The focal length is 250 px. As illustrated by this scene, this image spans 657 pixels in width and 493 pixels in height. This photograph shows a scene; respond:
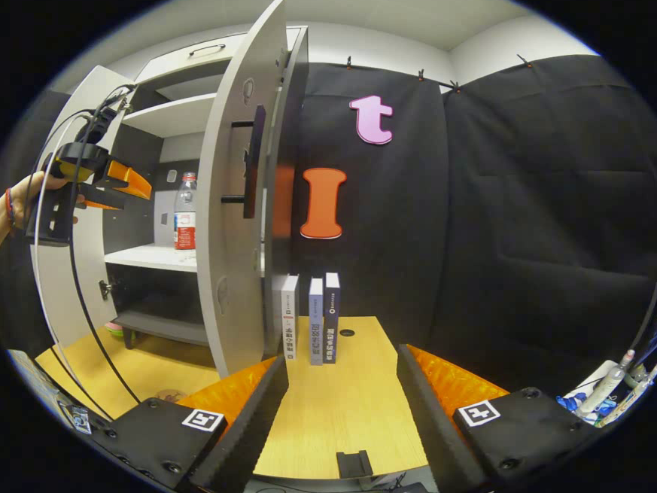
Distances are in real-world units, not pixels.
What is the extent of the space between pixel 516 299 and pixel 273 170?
3.010 feet

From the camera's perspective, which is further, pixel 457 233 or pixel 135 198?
pixel 457 233

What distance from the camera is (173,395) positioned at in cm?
39.6

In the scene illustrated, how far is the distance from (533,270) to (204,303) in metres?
0.94

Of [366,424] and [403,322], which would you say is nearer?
[366,424]

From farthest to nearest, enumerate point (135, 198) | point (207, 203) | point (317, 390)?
1. point (135, 198)
2. point (317, 390)
3. point (207, 203)

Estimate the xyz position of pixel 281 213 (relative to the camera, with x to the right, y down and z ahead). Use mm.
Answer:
(-113, -90, 561)

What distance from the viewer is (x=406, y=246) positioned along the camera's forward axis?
38.54 inches

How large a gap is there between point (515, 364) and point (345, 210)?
1.00 meters

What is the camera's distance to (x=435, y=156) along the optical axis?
3.017 ft

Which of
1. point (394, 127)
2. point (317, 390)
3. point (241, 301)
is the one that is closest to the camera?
point (241, 301)

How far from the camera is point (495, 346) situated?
707mm

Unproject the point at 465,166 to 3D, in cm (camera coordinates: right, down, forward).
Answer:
(59.4, -40.2, 87.3)

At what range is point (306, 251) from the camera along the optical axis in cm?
96.0

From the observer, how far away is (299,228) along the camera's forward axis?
0.94 metres

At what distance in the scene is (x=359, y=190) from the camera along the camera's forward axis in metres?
0.94

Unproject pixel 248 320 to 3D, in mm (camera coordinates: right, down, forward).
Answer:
(-139, 143, 381)

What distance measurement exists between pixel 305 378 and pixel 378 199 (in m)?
0.79

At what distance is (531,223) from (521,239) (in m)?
0.08

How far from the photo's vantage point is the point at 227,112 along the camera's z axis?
207mm

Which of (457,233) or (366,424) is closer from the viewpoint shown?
(366,424)

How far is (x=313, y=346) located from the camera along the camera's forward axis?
25.04 inches

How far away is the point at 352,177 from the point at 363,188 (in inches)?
2.65
